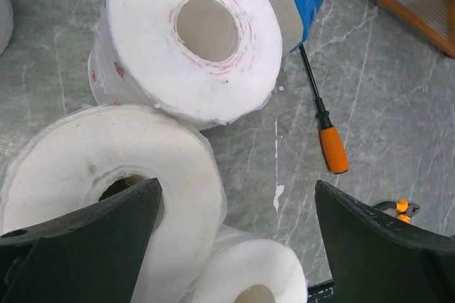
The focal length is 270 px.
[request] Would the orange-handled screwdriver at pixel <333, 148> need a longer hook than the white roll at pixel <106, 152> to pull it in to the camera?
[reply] yes
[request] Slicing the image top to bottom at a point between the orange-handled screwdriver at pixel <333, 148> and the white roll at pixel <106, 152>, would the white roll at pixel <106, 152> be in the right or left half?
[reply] left
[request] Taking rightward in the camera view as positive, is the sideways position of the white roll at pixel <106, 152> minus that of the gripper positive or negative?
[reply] negative
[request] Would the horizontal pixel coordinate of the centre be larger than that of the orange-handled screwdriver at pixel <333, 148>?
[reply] no
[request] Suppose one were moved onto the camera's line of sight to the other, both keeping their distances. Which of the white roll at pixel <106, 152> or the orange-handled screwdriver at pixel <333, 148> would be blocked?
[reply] the orange-handled screwdriver
